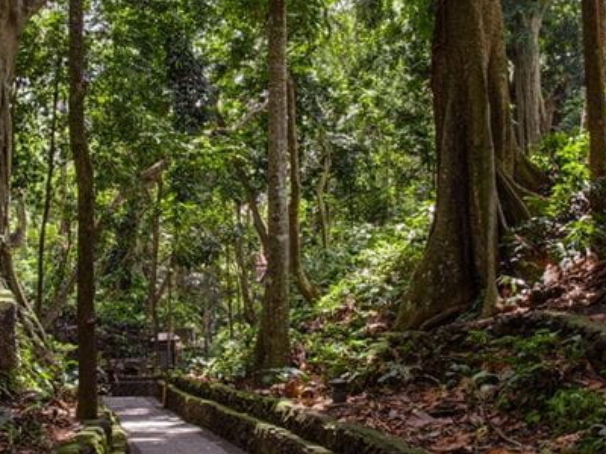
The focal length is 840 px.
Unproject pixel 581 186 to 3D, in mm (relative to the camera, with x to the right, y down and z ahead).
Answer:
(3445, -497, 10962)

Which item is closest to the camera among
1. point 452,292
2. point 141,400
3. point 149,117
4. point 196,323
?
point 452,292

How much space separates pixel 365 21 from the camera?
23.0m

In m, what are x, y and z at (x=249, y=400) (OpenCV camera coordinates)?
(-0.83, 2.69, 13.00)

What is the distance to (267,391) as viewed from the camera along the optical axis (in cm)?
1325

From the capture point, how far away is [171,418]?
61.4 feet

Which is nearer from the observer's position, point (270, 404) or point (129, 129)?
point (270, 404)

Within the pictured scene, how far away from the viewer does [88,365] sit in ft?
32.4

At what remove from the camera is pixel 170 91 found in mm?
20251

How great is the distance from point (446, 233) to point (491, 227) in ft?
1.94

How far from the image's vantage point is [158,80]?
1967cm

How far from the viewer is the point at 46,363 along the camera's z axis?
13.1m

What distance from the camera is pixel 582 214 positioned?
34.2 feet

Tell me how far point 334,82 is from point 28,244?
55.3 ft

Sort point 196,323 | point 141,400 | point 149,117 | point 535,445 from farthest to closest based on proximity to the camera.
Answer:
point 196,323 → point 141,400 → point 149,117 → point 535,445

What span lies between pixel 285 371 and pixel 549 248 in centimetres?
473

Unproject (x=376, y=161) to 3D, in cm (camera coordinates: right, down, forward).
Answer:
(239, -217, 2828)

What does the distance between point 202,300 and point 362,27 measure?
1954 centimetres

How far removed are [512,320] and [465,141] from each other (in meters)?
2.77

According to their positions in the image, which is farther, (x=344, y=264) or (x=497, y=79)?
(x=344, y=264)

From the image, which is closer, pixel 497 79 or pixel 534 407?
pixel 534 407

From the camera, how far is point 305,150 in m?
25.0

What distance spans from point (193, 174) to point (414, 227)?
795 cm
